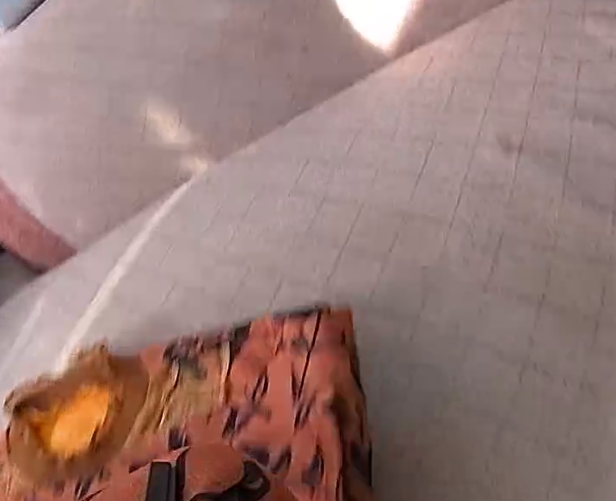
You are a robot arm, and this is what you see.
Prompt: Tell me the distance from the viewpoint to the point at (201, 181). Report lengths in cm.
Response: 51.0 centimetres.

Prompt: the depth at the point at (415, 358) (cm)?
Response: 29.2 centimetres.

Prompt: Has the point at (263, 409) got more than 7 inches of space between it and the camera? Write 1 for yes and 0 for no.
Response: 1

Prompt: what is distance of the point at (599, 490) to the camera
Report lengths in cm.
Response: 20.4 centimetres.

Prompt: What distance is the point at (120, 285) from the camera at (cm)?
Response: 46.5 centimetres.

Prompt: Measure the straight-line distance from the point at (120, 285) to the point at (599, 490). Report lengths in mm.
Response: 415 millimetres.

